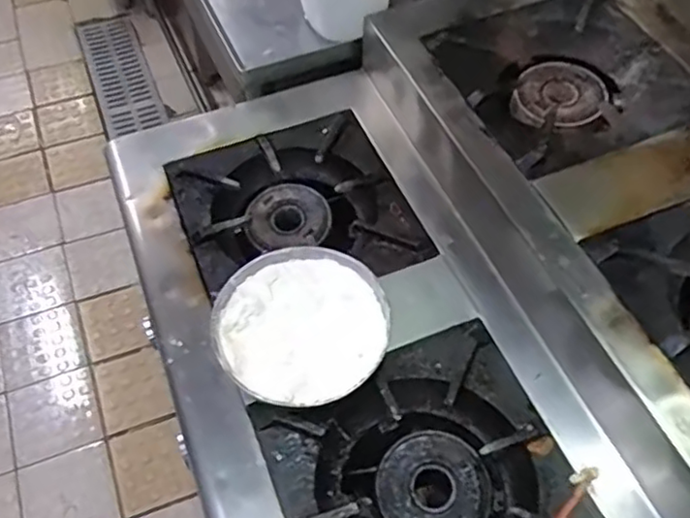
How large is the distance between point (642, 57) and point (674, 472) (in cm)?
57.6

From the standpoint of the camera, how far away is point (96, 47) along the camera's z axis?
2333 millimetres

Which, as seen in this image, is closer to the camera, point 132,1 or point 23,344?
point 23,344

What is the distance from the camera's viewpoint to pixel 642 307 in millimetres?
751

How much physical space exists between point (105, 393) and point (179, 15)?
135.8cm

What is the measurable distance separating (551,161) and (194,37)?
1.74 m

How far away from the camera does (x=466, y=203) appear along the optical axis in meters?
0.91

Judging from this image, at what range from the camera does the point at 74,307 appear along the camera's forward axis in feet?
5.66

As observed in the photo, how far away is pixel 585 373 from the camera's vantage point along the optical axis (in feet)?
2.51

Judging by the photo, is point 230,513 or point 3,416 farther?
point 3,416

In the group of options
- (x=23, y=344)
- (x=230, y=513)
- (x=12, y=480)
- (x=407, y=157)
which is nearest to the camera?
(x=230, y=513)

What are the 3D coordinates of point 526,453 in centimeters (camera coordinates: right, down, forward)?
(19.8, 21.3, 74.0)

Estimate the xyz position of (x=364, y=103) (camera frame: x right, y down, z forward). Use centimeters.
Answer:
(3.1, -24.4, 104.7)

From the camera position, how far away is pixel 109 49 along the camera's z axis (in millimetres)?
2321

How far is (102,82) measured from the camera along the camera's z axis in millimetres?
2275

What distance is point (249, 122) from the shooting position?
3.331 feet

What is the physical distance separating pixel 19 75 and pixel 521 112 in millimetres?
1903

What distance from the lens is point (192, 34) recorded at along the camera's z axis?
88.80 inches

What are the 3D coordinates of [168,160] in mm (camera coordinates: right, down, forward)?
(-258, -143, 960)

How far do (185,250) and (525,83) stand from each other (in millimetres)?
534

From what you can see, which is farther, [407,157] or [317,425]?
[407,157]

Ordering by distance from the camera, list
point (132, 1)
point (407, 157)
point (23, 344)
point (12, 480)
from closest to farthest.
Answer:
point (407, 157) < point (12, 480) < point (23, 344) < point (132, 1)

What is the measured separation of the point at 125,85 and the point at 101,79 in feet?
0.27
